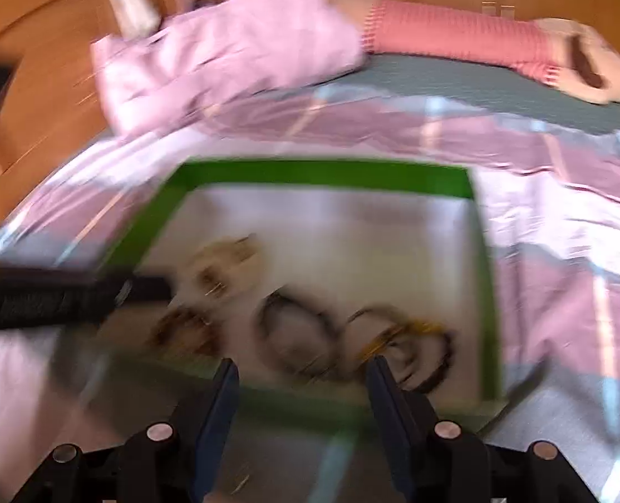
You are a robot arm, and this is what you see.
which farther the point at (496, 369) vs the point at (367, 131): point at (367, 131)
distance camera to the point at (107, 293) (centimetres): 12.4
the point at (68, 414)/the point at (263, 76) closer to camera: point at (68, 414)
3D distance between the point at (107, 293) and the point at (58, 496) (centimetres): 9.3
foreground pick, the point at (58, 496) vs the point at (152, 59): point at (58, 496)
